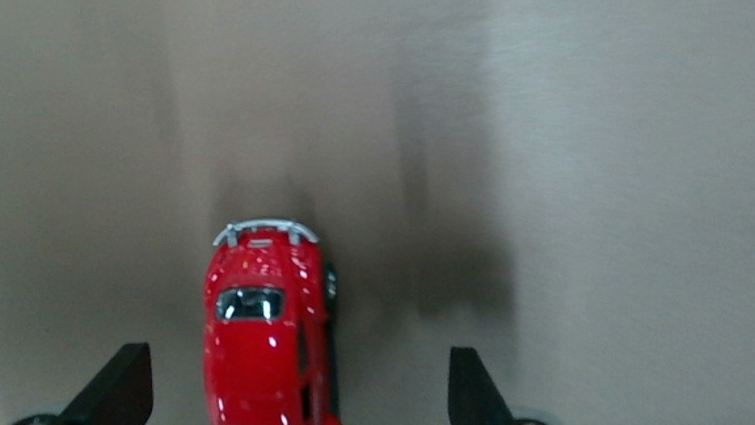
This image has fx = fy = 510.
Please report the distance between the lens and the toy at pixel (264, 362). Report lengths in centimeters. A rough figure will do. Reply in plain English.
Maybe 16 cm.

Left or right of the gripper: the toy at pixel (264, 362)? Reply in plain English.
Pretty sure it's left.

